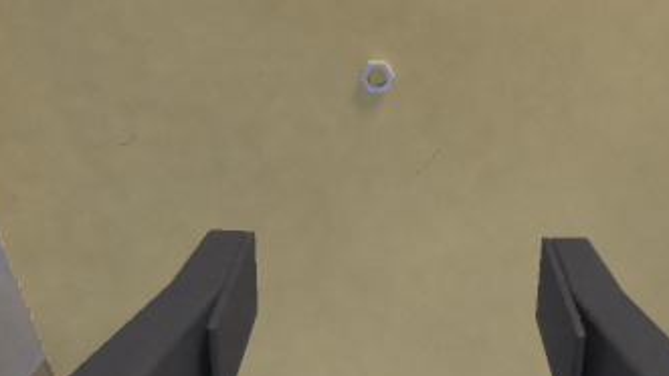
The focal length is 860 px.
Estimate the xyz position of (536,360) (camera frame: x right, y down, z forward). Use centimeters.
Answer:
(7.5, 6.4, 31.8)

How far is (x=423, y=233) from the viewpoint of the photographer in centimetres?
30.6

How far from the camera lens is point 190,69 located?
294 millimetres

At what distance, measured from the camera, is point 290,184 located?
11.99 inches

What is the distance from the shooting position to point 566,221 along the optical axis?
299 millimetres

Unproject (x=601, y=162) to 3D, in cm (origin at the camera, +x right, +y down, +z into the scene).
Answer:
(9.1, -0.9, 29.0)

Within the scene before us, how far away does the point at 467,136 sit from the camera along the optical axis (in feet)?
0.958

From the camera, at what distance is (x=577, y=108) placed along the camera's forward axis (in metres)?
0.285

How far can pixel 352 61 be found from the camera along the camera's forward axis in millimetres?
287

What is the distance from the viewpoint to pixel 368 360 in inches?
12.79

